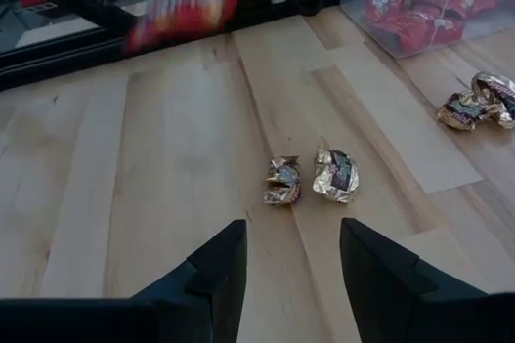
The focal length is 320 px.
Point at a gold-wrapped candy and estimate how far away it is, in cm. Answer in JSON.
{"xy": [282, 190], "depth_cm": 22.5}
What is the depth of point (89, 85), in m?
0.387
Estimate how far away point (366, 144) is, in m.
0.257
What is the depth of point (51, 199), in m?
0.273
